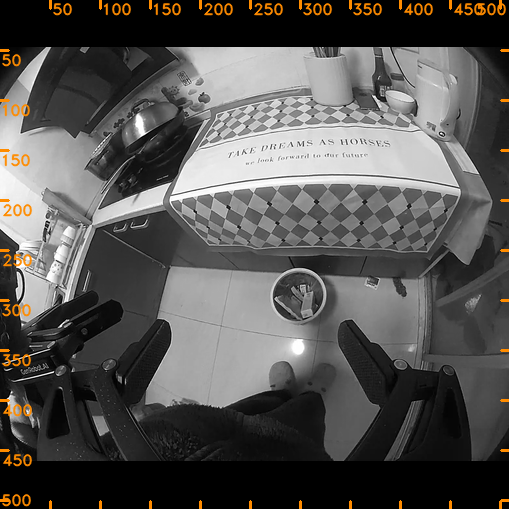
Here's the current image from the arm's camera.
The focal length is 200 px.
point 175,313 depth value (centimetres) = 129
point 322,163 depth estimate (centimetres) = 45
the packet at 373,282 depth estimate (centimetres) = 95
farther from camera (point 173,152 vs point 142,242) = point 142,242
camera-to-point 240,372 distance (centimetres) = 100
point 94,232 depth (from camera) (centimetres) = 89
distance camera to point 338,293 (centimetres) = 99
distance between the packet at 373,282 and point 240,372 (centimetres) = 88
